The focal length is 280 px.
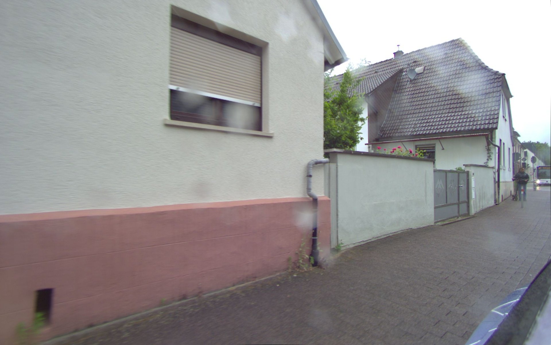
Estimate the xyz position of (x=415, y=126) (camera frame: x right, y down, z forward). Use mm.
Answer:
(7701, -2208, 15228)

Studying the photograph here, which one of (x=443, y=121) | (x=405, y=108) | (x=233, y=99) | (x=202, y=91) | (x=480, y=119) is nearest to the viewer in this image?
(x=202, y=91)

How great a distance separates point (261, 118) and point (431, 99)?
1519 centimetres

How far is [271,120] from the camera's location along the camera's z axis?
13.9 ft

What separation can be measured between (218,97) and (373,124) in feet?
45.0

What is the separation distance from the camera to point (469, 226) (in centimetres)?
783

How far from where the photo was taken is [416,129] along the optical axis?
49.0ft

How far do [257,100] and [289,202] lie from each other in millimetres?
1549

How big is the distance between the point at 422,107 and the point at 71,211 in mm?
17387

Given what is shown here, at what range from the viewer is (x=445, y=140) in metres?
14.2

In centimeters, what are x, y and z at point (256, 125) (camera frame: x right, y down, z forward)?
(-23, -64, 428)

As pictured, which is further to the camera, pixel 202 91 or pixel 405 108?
pixel 405 108

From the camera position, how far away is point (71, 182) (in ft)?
8.79

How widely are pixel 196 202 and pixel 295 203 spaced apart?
61.4 inches

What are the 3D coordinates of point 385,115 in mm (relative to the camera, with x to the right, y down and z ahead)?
(6857, -3120, 17202)

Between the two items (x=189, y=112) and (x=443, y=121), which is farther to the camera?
(x=443, y=121)

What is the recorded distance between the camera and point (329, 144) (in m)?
6.46

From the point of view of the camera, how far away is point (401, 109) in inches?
665

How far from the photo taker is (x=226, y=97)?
3.92 metres

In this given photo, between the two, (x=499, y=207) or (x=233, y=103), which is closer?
(x=233, y=103)

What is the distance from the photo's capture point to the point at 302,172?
15.2 ft

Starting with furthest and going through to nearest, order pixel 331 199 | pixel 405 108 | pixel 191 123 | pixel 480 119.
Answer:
pixel 405 108, pixel 480 119, pixel 331 199, pixel 191 123

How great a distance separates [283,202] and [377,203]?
284 cm
